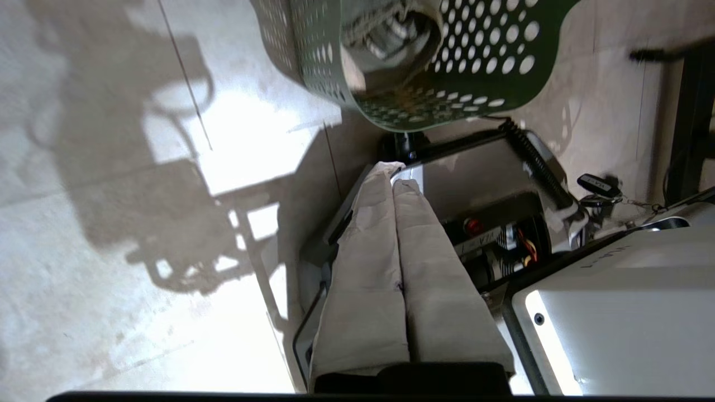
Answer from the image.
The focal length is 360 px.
The distance between the lens and the spot at pixel <315, 191> is 28 in.
From the spot at pixel <514, 231> to the spot at pixel <243, 368> it is 24 in.
The spot at pixel <218, 383> lies at a distance from the spot at pixel <315, 191> of about 18 in.
Looking at the spot at pixel <257, 314> and the spot at pixel <514, 231>, the one further back is the spot at pixel <257, 314>.
Measured from the camera, the spot at pixel <309, 205> is 29 in away.
The camera sees the spot at pixel <218, 383> at a depth of 29 in.
Relative to the camera, the spot at pixel <243, 368> sits at a depth of 30 in.
The picture puts the spot at pixel <227, 382> at a depth of 30 in.
